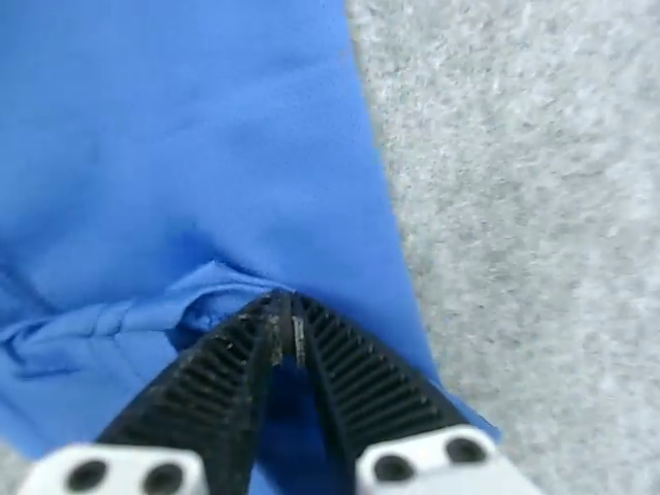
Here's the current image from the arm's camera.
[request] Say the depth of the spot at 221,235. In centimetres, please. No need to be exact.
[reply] Close to 13 centimetres.
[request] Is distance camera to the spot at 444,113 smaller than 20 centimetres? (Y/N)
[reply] Y
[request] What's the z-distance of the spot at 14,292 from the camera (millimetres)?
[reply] Roughly 129 millimetres.
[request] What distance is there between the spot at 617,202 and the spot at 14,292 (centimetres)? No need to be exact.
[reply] The distance is about 18 centimetres.
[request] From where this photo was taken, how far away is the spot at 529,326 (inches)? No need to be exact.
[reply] Somewhere near 6 inches.
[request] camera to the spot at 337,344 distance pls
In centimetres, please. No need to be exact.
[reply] Roughly 11 centimetres.
